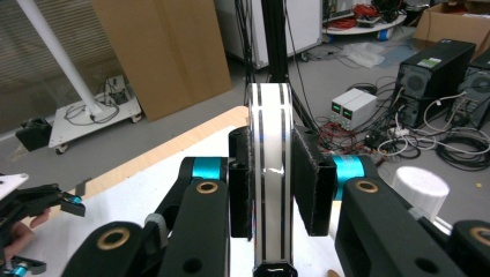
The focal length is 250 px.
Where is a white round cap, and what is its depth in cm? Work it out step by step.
Location: (421, 186)
Opposite edges: (396, 169), (442, 203)
Apparent size = sqrt((442 - 396)**2 + (203 - 169)**2) = 57 px
Real size ~ 2.3 cm
Distance from the camera = focal length * real size / apparent size = 250 * 2.3 / 57 = 10.1 cm
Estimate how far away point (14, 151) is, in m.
1.92
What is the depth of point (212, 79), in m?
1.98
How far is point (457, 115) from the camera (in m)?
1.32
